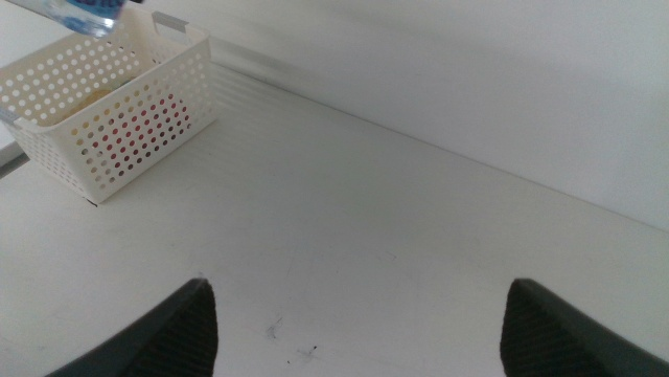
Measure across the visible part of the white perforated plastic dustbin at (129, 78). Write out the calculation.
Physical size ≈ 28.2 cm
Edge pixels: (26, 153), (198, 29)
Size in pixels = sqrt((198 - 26)^2 + (153 - 29)^2) = 212 px
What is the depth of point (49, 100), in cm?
69.2
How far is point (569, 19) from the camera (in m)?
0.508
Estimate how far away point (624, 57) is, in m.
0.501
